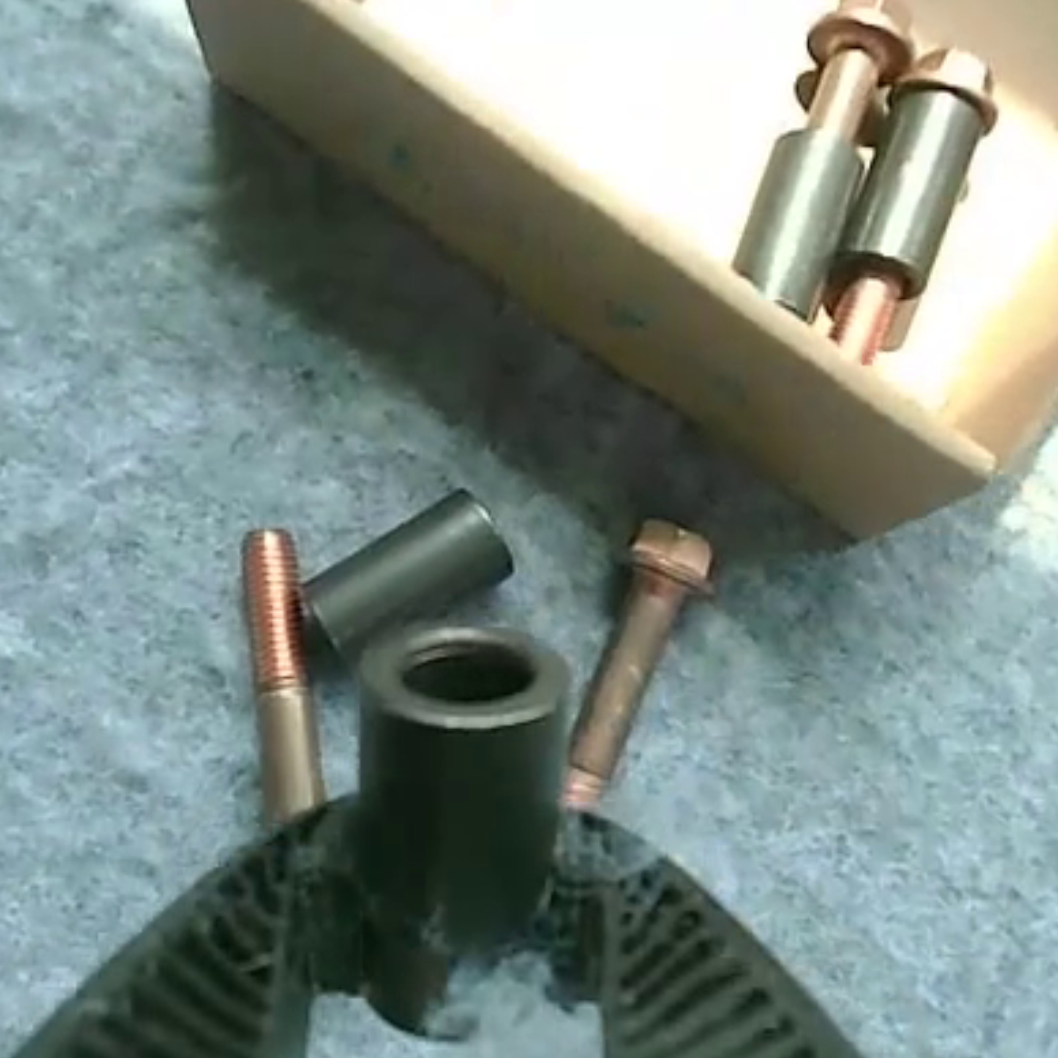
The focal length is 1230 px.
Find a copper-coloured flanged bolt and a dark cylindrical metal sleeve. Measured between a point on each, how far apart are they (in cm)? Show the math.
Copper-coloured flanged bolt: pixel (669, 557), depth: about 21.5 cm
Dark cylindrical metal sleeve: pixel (445, 552), depth: about 21.2 cm
Offset across the image: about 3.9 cm
Depth offset = 21.5 - 21.2 = 0.3 cm
Total distance = sqrt(offset across the image^2 + depth offset^2) = sqrt(3.9^2 + 0.3^2) = 3.9 cm
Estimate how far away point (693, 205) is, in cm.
23.9
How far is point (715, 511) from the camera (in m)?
0.234
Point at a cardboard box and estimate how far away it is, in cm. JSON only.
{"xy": [573, 113], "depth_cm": 23.9}
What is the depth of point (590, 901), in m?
0.108
